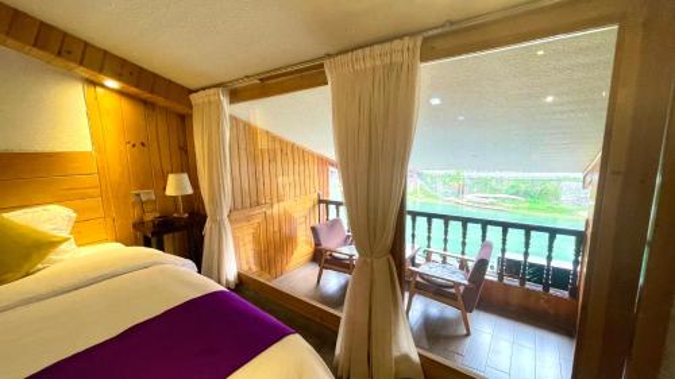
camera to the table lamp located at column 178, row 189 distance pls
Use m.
3.139 meters
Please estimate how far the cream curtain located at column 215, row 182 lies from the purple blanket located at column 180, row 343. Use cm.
185.9 centimeters
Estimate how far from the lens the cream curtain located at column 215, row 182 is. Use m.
3.169 meters
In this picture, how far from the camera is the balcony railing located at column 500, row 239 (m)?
3.156 meters
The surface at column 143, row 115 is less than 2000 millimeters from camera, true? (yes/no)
no
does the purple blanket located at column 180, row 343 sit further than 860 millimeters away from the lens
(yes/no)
yes
